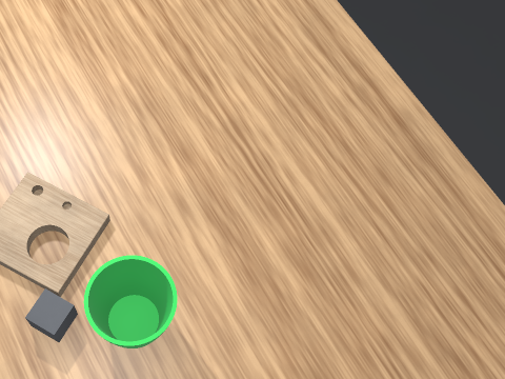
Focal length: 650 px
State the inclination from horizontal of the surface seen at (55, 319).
about 1 deg

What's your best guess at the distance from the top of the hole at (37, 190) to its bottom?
about 11 millimeters

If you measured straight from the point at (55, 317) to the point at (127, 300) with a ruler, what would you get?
about 76 millimeters

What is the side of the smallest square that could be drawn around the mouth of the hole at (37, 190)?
about 12 millimeters

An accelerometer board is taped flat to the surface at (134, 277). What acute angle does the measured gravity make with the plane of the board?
about 10 deg

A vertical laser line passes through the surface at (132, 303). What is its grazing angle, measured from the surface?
about 90 deg

